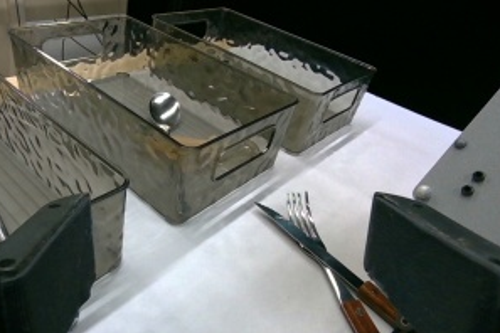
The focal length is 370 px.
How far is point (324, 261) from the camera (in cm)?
28.5
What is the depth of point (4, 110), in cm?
30.5
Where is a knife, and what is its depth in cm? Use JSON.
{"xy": [371, 296], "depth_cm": 26.1}
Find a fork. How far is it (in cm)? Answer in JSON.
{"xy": [357, 317], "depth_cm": 24.5}
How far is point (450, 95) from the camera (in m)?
0.760
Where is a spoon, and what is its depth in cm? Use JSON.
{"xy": [164, 103], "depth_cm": 39.8}
